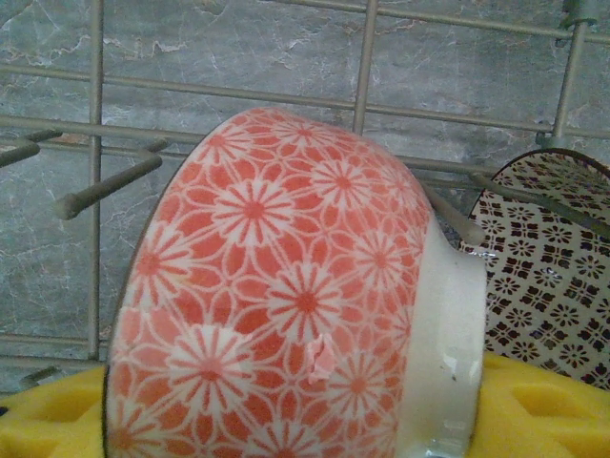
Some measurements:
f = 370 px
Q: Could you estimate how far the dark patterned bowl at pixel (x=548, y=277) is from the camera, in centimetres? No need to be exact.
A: ~16 cm.
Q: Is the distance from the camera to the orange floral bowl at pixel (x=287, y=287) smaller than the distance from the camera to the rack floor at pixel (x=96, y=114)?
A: Yes.
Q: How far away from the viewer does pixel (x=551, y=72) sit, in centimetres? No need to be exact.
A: ~19 cm.
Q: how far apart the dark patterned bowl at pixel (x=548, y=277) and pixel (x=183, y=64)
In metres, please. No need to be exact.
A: ~0.20 m.
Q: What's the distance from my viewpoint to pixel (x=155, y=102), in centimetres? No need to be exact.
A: ~19 cm.
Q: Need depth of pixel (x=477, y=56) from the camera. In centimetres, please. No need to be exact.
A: ~19 cm.
